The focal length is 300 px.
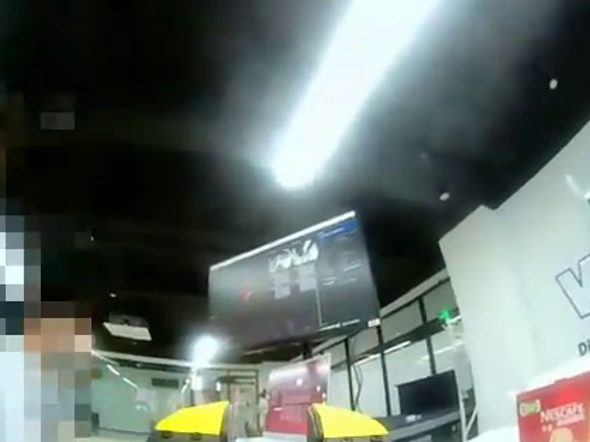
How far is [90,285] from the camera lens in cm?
341.1

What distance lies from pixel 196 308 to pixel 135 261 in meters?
1.296

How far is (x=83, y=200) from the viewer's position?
2325 mm

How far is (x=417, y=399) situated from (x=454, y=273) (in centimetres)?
152.0

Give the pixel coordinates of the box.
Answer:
(568, 415)

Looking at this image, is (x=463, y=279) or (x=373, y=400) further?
(x=373, y=400)

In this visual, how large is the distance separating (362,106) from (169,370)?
4918 mm

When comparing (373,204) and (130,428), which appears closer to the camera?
(373,204)

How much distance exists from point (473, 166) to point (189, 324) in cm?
448.8

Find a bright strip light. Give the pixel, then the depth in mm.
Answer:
[382, 42], 1339 mm

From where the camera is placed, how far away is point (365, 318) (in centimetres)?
72.3

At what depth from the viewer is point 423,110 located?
6.546 feet

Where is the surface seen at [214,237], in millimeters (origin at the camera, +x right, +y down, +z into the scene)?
(-812, 157, 2957)

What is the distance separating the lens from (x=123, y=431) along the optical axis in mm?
3294

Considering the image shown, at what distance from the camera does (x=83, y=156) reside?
198.1 centimetres

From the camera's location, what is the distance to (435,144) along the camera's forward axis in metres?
2.221

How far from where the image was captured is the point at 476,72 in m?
1.696

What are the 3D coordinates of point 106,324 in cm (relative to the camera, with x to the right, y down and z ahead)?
(-328.4, 171.2, 421.4)

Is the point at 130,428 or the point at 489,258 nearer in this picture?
the point at 489,258

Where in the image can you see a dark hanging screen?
(290, 279)
